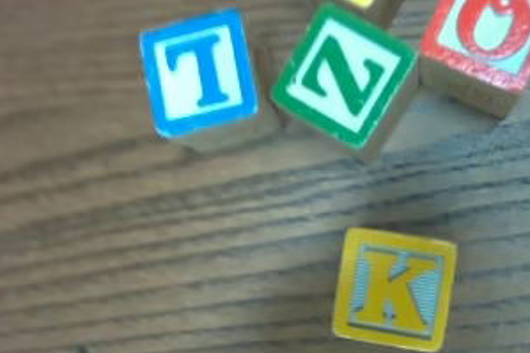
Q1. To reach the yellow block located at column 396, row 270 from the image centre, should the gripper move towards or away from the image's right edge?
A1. towards

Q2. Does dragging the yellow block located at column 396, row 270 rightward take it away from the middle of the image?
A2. yes

